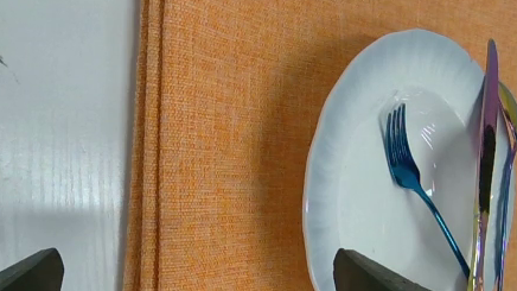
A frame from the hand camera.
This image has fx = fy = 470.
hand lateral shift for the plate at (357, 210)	right by 103 millimetres
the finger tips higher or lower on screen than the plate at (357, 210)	lower
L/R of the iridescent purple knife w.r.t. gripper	right
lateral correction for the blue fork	right by 142 millimetres
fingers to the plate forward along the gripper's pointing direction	108 millimetres
